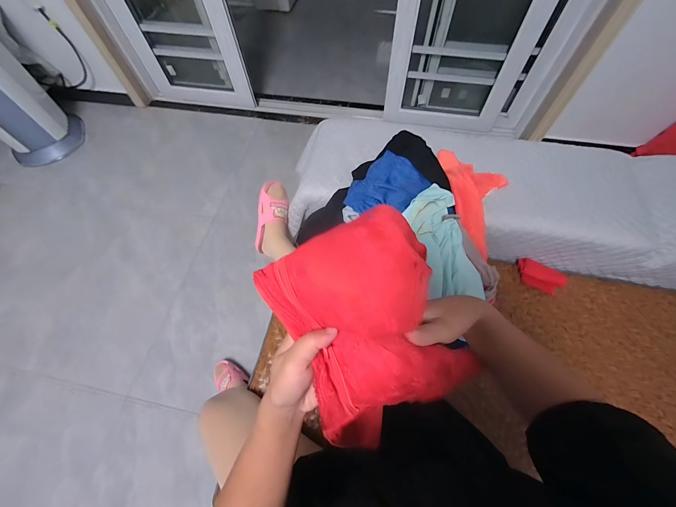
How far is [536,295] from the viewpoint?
762mm

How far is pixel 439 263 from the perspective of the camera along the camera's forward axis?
617mm

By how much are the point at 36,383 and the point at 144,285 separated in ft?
1.701

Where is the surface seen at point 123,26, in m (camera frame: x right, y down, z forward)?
(-1.241, -1.314, 1.649)

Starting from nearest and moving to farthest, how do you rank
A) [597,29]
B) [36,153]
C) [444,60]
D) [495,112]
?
1. [597,29]
2. [444,60]
3. [495,112]
4. [36,153]

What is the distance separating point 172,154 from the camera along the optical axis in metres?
1.861

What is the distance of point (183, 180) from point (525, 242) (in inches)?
68.25

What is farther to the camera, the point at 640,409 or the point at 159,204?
the point at 159,204

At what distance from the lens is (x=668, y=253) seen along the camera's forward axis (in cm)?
68.2

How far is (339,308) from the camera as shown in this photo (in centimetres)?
23.3

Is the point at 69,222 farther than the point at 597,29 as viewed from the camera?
Yes

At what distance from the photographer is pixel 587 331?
72.3 centimetres

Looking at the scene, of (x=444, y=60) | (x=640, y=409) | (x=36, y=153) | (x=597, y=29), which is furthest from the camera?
(x=36, y=153)

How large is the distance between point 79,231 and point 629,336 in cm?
227.0

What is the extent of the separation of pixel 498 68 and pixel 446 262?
1.292 m

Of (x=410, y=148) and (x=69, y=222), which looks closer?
(x=410, y=148)

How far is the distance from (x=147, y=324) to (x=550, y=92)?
2111 millimetres

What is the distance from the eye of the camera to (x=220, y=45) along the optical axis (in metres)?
1.557

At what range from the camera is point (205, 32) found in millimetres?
1531

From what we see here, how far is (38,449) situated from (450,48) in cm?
235.2

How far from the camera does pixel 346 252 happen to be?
0.781ft

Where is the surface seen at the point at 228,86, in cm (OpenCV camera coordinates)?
(-68.0, -103.6, 176.9)

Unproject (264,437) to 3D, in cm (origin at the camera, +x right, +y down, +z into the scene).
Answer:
(-7.3, 18.4, 28.7)
